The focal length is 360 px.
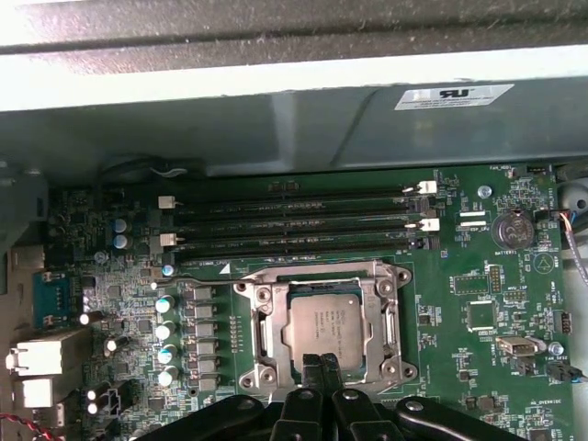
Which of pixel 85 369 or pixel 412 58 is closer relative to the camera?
pixel 412 58

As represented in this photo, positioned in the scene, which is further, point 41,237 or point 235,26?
point 41,237

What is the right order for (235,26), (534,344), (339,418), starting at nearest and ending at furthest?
1. (235,26)
2. (339,418)
3. (534,344)

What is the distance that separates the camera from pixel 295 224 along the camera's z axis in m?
0.212

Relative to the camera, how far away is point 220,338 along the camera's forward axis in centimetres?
21.1

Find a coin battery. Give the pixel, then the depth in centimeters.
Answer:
(512, 231), 20.8 centimeters

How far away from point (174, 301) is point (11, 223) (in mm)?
89

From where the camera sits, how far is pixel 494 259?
0.700 feet

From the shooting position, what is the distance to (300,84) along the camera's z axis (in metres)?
0.066

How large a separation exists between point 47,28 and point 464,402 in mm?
248

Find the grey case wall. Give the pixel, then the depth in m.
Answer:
(277, 120), 0.129 m

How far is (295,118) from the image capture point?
12.3 cm

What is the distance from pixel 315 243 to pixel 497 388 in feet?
0.448

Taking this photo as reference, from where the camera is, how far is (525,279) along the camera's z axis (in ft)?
0.699

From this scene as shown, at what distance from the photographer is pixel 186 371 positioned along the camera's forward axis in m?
0.211

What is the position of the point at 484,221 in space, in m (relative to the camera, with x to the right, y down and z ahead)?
(0.113, -0.002, 0.214)

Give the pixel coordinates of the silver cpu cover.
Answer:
(264, 323)

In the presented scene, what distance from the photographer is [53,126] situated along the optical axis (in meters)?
0.123

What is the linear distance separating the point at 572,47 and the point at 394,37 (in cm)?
3.2

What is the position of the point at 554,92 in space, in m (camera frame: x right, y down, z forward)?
(0.078, -0.040, 0.107)
